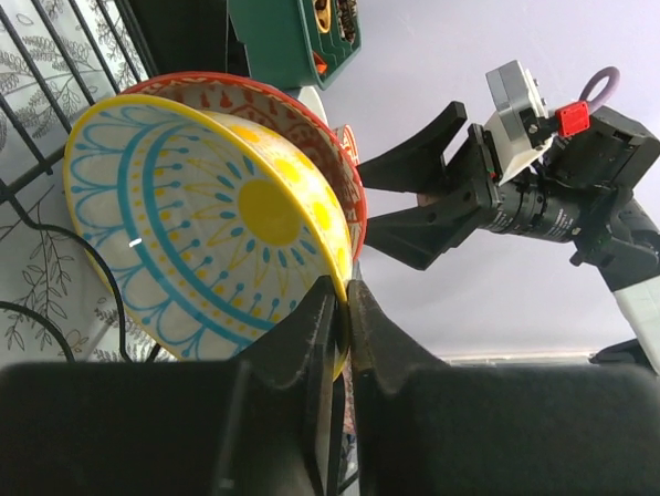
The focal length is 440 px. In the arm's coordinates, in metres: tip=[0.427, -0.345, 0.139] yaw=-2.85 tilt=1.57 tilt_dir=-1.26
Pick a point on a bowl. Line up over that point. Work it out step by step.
Bowl: pixel (212, 219)
Spot straight below the gripper: (57, 320)
Offset right in the image ≈ -0.002 m
Offset up in the image ≈ 0.040 m
Image right, in the arm's axes = (cos(yaw), sin(yaw)) = (cos(-2.85), sin(-2.85)) = (-0.958, -0.287)
Image up, in the arm's axes = (-sin(yaw), cos(yaw)) = (0.287, -0.958)
Move = offset right × image right + offset up × image up = -0.002 × (-0.958, -0.287) + 0.040 × (0.287, -0.958) = (0.013, -0.038) m
Goal = tip + move = (0.427, -0.345) + (0.013, -0.038) = (0.440, -0.383) m
Length of the move = √(0.013² + (-0.038)²) = 0.040 m
Already lined up (within 0.02 m)? 0.040 ≥ 0.02, so no
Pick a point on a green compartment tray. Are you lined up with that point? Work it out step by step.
Green compartment tray: pixel (271, 9)
Spot straight below the gripper: (57, 320)
Offset right in the image ≈ -0.025 m (measured in the arm's xy plane; from this camera angle, the point appears right of the landing spot)
Offset up in the image ≈ 0.191 m
Image right, in the arm's axes = (cos(yaw), sin(yaw)) = (cos(-2.85), sin(-2.85)) = (-0.958, -0.287)
Image up, in the arm's axes = (-sin(yaw), cos(yaw)) = (0.287, -0.958)
Move = offset right × image right + offset up × image up = -0.025 × (-0.958, -0.287) + 0.191 × (0.287, -0.958) = (0.079, -0.176) m
Goal = tip + move = (0.427, -0.345) + (0.079, -0.176) = (0.506, -0.521) m
Length of the move = √(0.079² + (-0.176)²) = 0.193 m
Lined up (within 0.02 m)? 0.193 ≥ 0.02, so no
